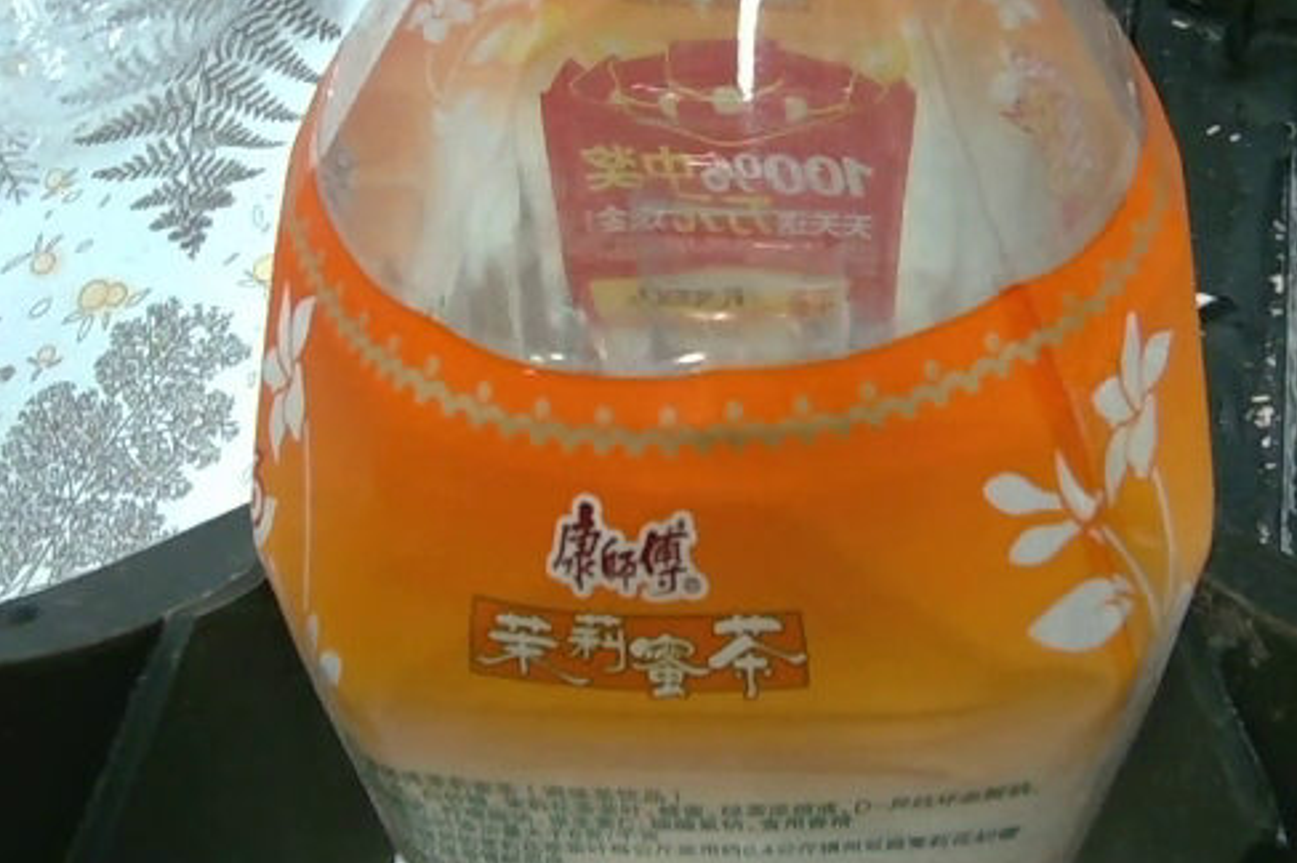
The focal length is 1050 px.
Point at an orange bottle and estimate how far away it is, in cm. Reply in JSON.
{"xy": [739, 502], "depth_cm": 6.1}
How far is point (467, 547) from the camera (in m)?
0.064
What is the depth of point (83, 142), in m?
0.384
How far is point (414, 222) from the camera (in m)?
0.068
